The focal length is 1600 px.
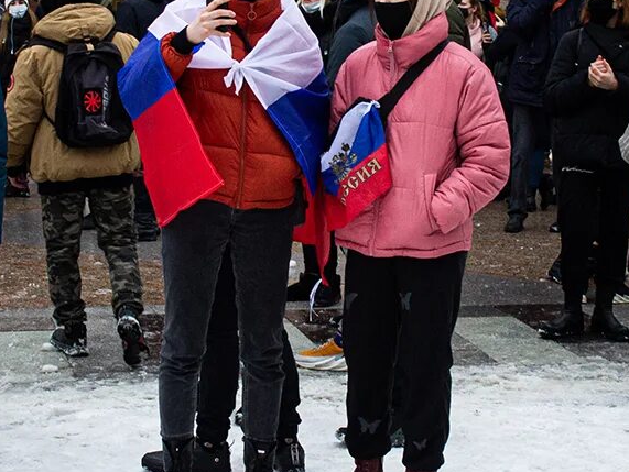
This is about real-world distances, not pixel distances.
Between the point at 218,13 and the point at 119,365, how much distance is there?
10.8 feet

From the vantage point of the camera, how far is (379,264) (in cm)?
558

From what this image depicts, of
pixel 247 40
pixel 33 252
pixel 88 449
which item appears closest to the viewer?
pixel 247 40

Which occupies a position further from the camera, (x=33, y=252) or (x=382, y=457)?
(x=33, y=252)

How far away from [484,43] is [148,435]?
8556mm

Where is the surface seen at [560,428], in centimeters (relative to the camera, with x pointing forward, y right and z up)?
(707, 107, -84)

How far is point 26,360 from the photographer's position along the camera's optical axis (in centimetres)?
816

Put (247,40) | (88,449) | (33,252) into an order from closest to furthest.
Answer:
1. (247,40)
2. (88,449)
3. (33,252)

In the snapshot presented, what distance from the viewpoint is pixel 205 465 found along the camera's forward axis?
6148 mm

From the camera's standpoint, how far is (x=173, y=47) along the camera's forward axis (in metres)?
5.33

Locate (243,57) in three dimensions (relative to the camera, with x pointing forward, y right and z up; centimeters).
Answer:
(542, -24, 61)

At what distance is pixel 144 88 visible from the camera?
5.36m

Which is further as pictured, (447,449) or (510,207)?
(510,207)

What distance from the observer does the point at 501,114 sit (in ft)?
18.4

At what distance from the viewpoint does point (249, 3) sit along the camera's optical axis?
5.42m

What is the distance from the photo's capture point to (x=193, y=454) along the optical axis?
20.0 ft

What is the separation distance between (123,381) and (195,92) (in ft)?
8.72

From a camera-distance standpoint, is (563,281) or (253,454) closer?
(253,454)

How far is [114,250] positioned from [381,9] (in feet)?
10.6

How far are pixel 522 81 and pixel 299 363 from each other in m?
5.81

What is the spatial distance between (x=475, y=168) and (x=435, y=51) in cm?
44

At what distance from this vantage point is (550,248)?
12.2m

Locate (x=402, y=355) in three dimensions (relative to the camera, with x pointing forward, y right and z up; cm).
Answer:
(559, 30, -42)
